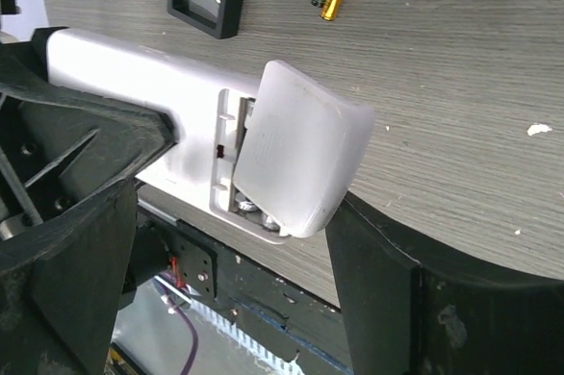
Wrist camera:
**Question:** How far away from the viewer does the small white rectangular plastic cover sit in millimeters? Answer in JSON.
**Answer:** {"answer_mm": 119}

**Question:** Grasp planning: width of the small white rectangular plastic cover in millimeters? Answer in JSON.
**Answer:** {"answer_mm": 37}

